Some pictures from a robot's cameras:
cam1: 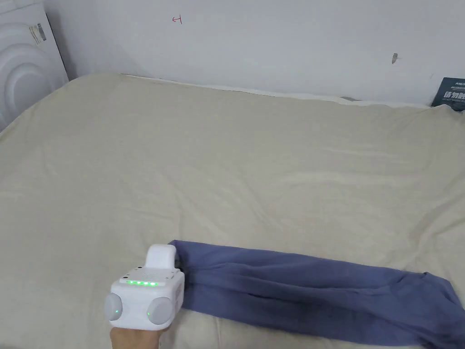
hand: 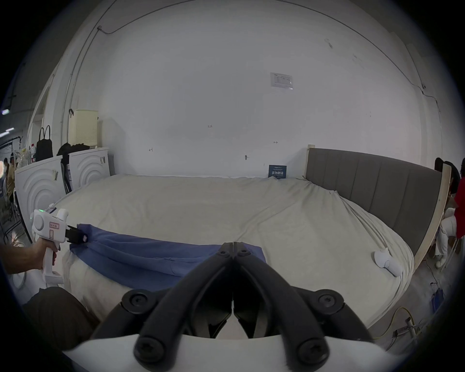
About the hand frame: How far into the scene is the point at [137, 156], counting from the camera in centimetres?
127.8

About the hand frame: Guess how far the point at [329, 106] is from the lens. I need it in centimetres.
107.8

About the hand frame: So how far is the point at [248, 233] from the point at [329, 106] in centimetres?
156.3

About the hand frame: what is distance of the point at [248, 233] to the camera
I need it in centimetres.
43.6

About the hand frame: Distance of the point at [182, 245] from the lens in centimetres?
32.5

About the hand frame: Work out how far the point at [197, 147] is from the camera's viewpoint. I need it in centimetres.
124.7

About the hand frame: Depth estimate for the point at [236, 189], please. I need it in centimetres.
84.5

